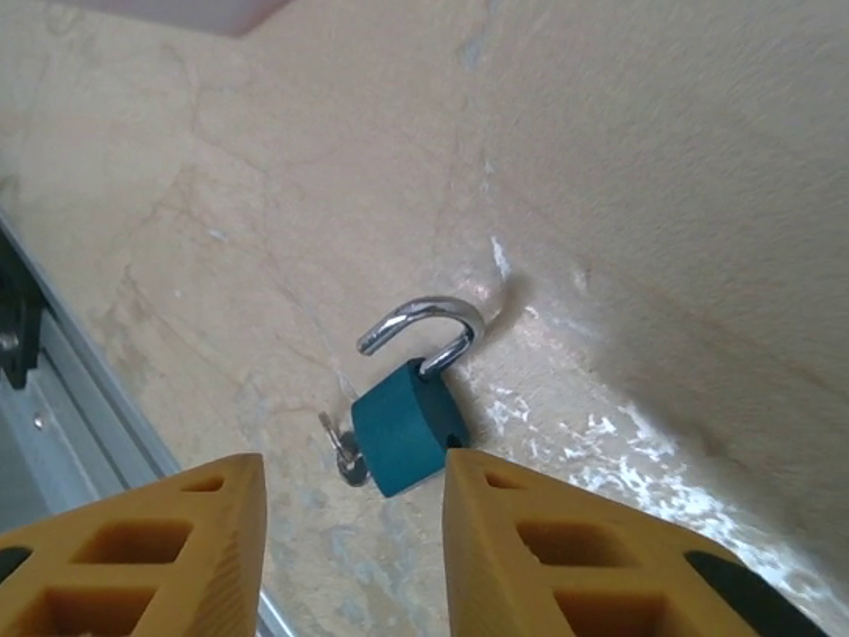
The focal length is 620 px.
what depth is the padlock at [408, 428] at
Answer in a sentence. The depth of the padlock at [408, 428] is 13.4 cm.
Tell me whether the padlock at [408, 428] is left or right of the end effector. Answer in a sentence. The padlock at [408, 428] is positioned to the gripper's right.
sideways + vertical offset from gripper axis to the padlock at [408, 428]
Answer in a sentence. To line the gripper up with the padlock at [408, 428] in its own frame, it should move 1.1 cm to the right and 2.1 cm down.
